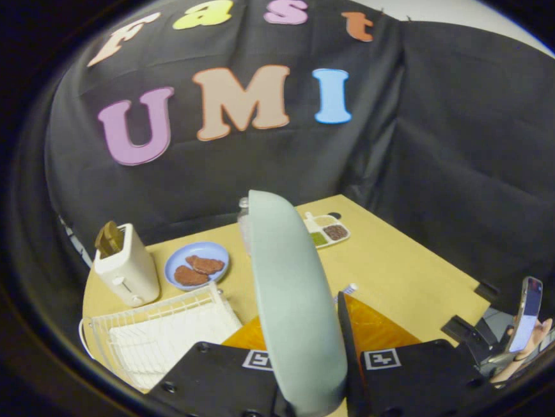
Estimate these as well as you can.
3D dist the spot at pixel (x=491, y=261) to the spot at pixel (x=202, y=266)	127.0 cm
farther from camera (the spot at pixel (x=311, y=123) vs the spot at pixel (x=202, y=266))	the spot at pixel (x=311, y=123)
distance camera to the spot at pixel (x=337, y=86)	77.9 cm
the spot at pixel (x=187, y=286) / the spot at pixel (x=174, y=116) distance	64.1 cm
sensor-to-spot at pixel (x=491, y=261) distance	59.0 cm
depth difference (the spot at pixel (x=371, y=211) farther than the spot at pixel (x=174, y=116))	57.7 cm
